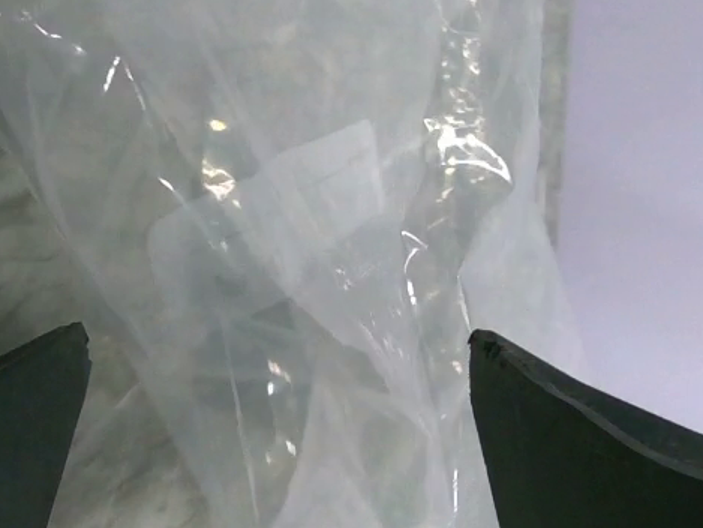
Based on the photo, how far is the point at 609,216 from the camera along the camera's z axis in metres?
0.464

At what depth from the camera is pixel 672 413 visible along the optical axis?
457 millimetres

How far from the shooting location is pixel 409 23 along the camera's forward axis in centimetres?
27.4

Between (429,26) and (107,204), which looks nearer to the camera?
(107,204)

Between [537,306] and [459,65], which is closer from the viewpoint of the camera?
[459,65]

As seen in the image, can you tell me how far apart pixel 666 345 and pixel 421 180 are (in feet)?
0.836

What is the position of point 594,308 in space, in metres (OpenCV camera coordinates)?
(0.171, 0.031, 0.476)

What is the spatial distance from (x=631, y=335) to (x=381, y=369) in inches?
9.98

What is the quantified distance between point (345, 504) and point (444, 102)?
0.606 feet

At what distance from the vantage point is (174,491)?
0.191 metres

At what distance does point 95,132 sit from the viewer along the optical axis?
156 mm

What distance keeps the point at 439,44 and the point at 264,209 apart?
13.7 cm

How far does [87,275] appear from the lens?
6.24 inches

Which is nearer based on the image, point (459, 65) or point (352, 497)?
point (352, 497)

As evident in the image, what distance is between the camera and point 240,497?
0.708 feet

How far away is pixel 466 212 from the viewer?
339 mm

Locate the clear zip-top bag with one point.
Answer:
(308, 234)

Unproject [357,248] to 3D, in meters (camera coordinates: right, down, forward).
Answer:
(0.002, -0.006, 0.259)
